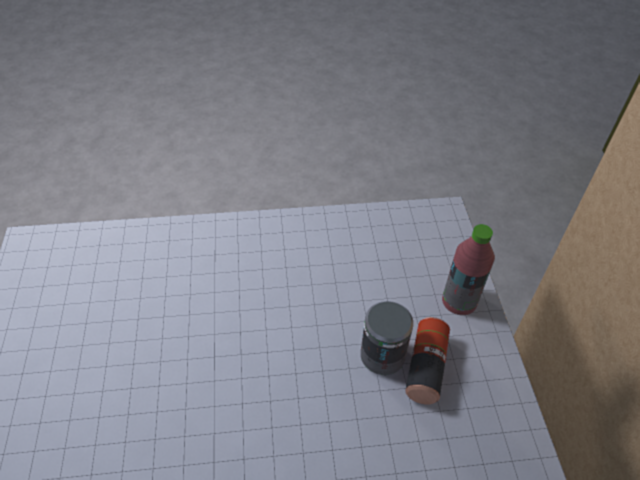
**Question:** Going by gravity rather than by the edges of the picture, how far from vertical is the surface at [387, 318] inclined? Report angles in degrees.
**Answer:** 90 degrees.

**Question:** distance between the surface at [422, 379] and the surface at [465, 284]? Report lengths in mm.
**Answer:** 177 mm.

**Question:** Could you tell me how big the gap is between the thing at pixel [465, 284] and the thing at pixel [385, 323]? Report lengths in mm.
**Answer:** 116 mm.

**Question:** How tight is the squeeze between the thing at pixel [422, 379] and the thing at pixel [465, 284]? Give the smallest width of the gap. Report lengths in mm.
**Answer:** 52 mm.

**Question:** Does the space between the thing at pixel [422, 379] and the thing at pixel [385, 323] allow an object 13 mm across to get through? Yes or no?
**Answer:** No.

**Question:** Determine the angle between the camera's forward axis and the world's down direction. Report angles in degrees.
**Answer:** 41 degrees.

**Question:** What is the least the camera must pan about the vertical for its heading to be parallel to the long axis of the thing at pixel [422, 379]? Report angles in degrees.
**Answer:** 14 degrees.

